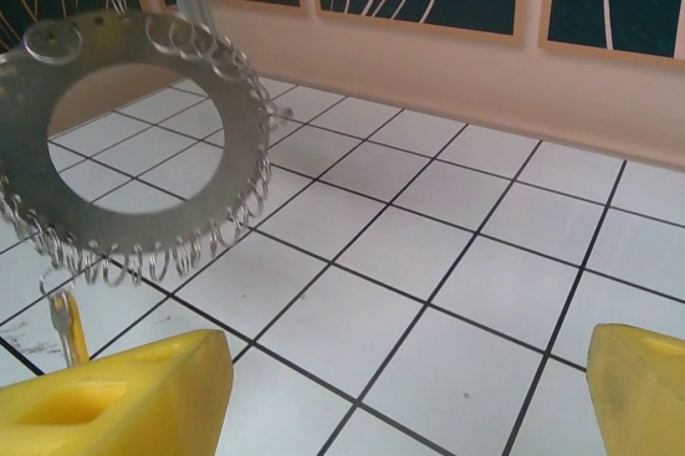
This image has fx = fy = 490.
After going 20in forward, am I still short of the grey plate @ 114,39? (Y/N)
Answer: N.
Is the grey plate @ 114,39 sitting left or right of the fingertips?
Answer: Left.
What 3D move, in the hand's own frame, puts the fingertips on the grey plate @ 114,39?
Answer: Left by 5.4in, up by 1.0in, forward by 6.6in.
